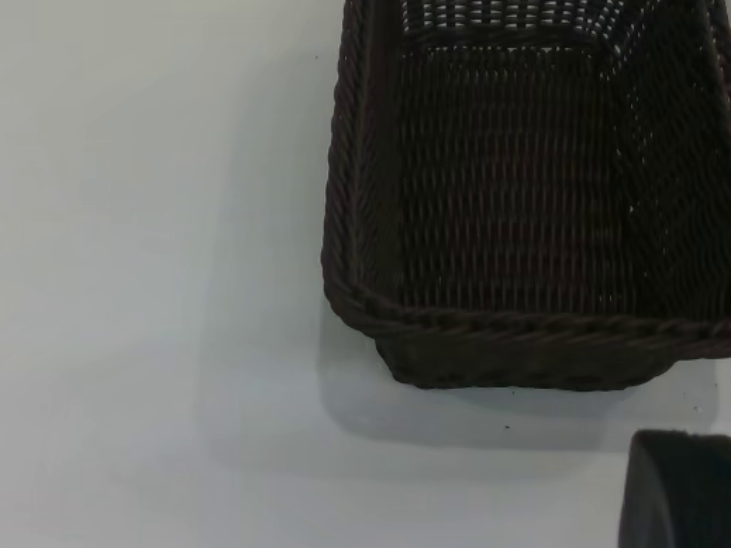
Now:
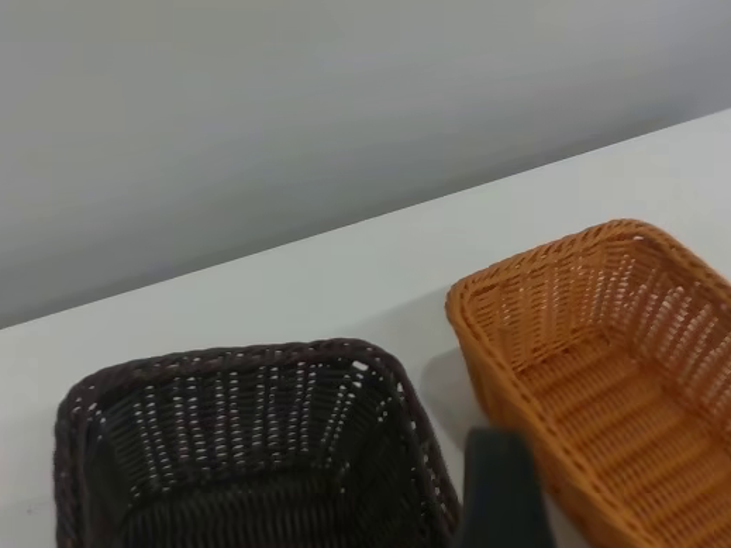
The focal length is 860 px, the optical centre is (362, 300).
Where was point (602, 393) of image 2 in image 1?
out of view
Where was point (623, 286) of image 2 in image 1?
out of view
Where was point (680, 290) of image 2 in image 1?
out of view
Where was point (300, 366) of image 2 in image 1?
out of view
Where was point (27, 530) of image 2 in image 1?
[311, 70]
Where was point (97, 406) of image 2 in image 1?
out of view
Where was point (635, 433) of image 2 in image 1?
out of view
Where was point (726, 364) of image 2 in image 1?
out of view
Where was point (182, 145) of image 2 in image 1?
out of view
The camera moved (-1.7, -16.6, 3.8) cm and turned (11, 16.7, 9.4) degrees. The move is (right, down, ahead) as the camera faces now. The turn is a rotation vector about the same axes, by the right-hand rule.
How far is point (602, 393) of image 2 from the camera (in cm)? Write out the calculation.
Same point in image 1: out of view, so can't triangulate
Depth by eye: about 65.0 cm
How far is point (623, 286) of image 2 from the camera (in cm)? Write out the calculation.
Same point in image 1: out of view, so can't triangulate
Depth by eye: about 68.3 cm
